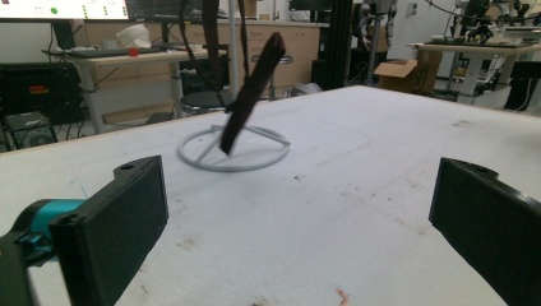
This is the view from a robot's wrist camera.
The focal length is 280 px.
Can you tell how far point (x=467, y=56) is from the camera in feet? around 5.6ft
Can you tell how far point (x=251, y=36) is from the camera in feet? around 9.2ft
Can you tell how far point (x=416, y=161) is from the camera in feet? around 1.1ft
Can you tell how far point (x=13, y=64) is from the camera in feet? around 6.7ft
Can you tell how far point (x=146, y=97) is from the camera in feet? around 6.0ft
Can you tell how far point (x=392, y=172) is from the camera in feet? around 1.0ft
